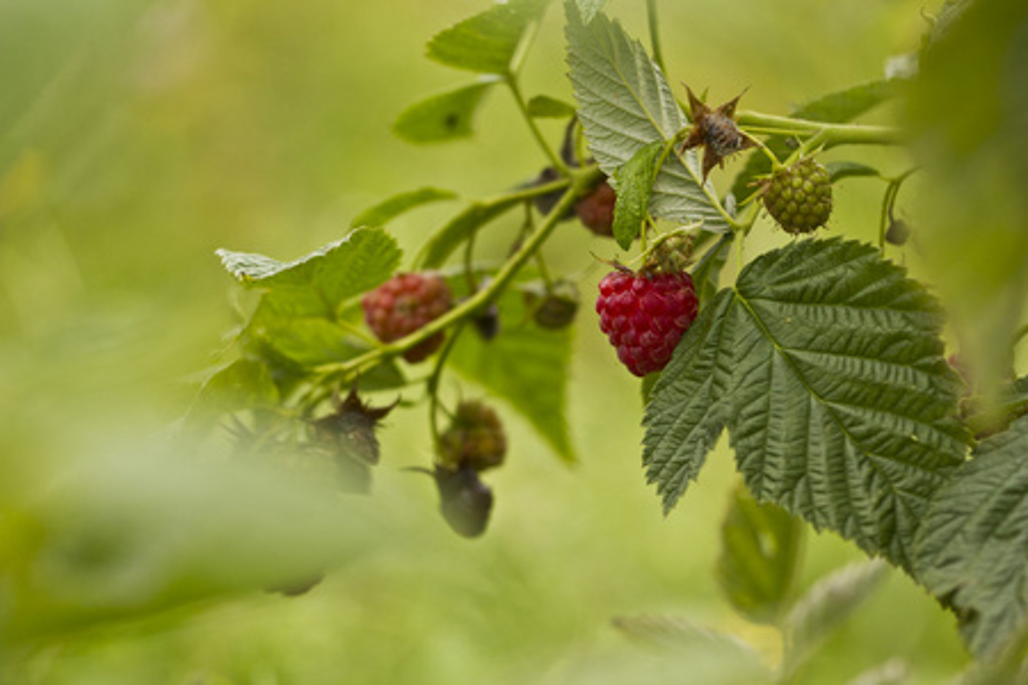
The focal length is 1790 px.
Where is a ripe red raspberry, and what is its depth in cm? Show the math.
Pixel: (645, 316)
Opposite edges: (631, 371), (659, 275)
Size in the image = √((659 - 631)² + (371 - 275)²) = 100 px
Physical size ≈ 1.9 cm
Depth = focal length × physical size / size in the image = 1790 × 1.9 / 100 = 34.0 cm
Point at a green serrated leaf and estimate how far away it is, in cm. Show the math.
Pixel: (816, 393)
Opposite edges: (688, 332), (960, 462)
Size in the image = √((960 - 688)² + (462 - 332)²) = 301 px
Physical size ≈ 5.4 cm
Depth = focal length × physical size / size in the image = 1790 × 5.4 / 301 = 32.1 cm
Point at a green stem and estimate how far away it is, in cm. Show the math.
Pixel: (480, 295)
Opposite edges: (320, 373), (601, 176)
Size in the image = √((601 - 320)² + (373 - 176)²) = 343 px
Physical size ≈ 7.6 cm
Depth = focal length × physical size / size in the image = 1790 × 7.6 / 343 = 39.7 cm
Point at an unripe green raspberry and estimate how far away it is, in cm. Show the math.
Pixel: (798, 197)
Opposite edges: (791, 231), (807, 158)
Size in the image = √((807 - 791)² + (231 - 158)²) = 75 px
Physical size ≈ 1.3 cm
Depth = focal length × physical size / size in the image = 1790 × 1.3 / 75 = 31.0 cm
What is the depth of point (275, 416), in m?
0.39
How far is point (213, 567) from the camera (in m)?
0.21
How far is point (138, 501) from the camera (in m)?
0.22
